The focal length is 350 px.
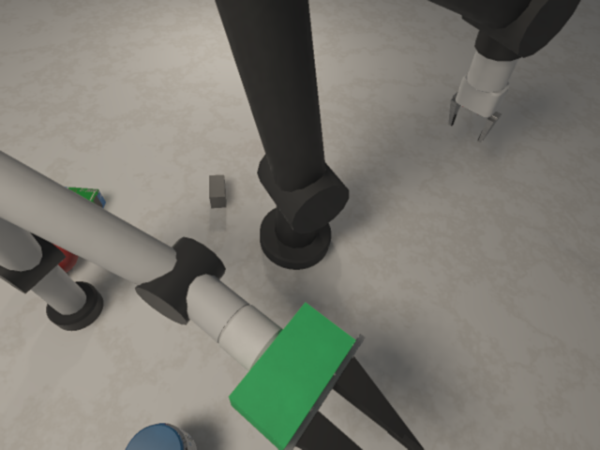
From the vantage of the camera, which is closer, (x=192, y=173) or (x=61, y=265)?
(x=61, y=265)

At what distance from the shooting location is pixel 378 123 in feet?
3.20

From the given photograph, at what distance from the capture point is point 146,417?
1.719 ft

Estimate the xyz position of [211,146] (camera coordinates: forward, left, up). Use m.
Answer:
(0.865, 0.217, 0.192)

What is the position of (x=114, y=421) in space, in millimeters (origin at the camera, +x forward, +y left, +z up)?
(518, 272, -289)

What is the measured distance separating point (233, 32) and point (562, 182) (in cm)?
93.8

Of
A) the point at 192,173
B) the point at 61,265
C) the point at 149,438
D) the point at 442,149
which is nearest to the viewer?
the point at 149,438

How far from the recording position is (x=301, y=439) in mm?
272

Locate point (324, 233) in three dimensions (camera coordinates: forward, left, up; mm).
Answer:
(702, -49, -18)

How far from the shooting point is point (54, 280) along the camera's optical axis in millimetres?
498

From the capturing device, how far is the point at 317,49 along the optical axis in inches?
46.21

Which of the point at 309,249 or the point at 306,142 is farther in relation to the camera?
the point at 309,249

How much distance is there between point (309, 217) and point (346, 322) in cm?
21.5

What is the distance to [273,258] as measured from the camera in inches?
26.57

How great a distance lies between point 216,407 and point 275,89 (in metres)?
0.47

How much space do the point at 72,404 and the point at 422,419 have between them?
1.752 feet

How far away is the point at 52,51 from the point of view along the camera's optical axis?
1.03 metres

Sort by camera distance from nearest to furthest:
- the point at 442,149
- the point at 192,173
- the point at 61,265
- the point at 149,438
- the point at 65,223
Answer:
the point at 65,223
the point at 149,438
the point at 61,265
the point at 192,173
the point at 442,149

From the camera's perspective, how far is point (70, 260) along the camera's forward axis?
0.62 metres

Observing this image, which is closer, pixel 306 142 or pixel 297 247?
pixel 306 142

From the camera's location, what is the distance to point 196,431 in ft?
1.70

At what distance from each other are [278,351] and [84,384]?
41.9 cm

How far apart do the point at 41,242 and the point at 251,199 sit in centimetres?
40.3
